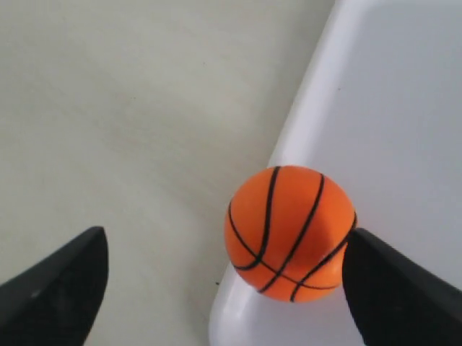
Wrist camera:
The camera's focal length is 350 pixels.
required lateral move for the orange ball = Right.
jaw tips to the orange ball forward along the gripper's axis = 0.5 inches.
